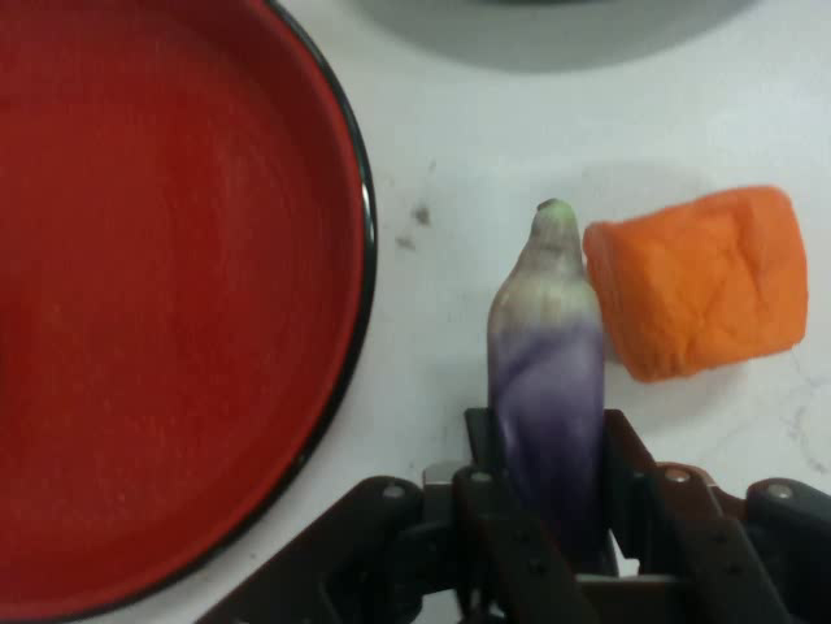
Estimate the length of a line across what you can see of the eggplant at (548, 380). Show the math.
True size: about 2.4 cm
Endpoints: (488, 380), (603, 380)
Apparent size = 603 - 488 = 115 px
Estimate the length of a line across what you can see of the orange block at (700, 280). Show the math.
True size: about 4.2 cm
Endpoints: (682, 204), (721, 363)
Apparent size = sqrt((721 - 682)^2 + (363 - 204)^2) = 164 px
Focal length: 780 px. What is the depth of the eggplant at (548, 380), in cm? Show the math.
Depth = focal length * true size / apparent size = 780 * 2.4 / 115 = 16.3 cm
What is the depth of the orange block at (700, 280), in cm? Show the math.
Depth = focal length * true size / apparent size = 780 * 4.2 / 164 = 20.0 cm
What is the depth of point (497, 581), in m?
0.10
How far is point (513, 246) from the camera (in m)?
0.26
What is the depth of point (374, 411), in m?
0.26
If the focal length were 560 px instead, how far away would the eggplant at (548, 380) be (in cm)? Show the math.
Depth = focal length * true size / apparent size = 560 * 2.4 / 115 = 11.7 cm
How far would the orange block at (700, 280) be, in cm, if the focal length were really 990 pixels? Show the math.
Depth = focal length * true size / apparent size = 990 * 4.2 / 164 = 25.4 cm
